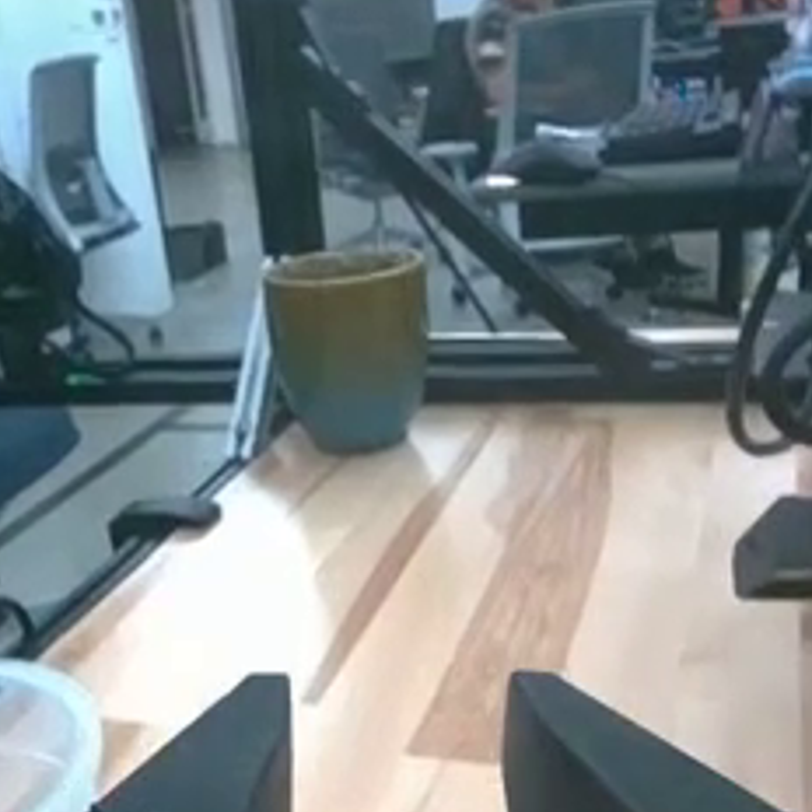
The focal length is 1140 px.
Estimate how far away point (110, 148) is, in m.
4.344
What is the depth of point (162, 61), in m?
4.550
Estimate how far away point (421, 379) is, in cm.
71.6
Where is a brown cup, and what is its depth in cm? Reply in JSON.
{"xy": [344, 299], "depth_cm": 66.5}
